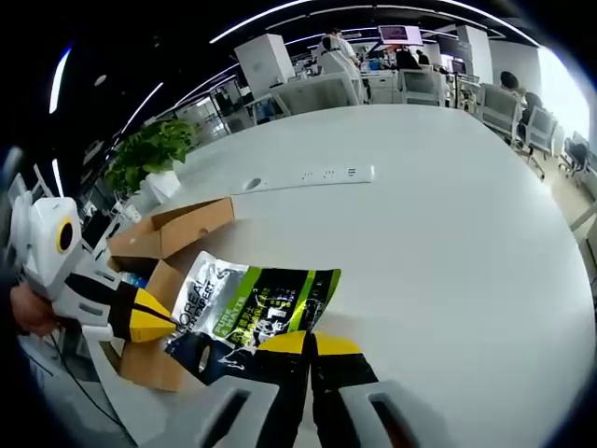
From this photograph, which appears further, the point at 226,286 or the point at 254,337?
the point at 226,286

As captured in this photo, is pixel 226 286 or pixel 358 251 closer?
pixel 226 286

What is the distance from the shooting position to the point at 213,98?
433.3 centimetres

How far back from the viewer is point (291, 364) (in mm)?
72

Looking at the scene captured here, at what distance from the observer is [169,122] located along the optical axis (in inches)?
17.87

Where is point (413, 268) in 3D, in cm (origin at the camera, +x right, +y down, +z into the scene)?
(11.4, 3.0, 18.9)

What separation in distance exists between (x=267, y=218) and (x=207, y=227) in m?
0.100

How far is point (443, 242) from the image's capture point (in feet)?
0.640

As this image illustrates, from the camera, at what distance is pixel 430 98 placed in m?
1.452

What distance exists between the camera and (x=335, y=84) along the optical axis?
69.5 cm

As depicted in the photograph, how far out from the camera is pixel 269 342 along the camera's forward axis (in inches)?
3.56

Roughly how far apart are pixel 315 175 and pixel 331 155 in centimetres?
8.7

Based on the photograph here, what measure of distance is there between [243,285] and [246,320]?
33mm

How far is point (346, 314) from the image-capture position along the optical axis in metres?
0.181

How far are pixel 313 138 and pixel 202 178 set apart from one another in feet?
1.262

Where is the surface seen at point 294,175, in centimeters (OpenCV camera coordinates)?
(-2.7, -13.3, 38.5)

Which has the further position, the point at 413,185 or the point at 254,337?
the point at 413,185

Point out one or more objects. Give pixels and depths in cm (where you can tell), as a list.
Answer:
- leafy green plant [154, 149]: 44.2 cm
- long white power strip [312, 177]: 35.7 cm
- white pillar [264, 61]
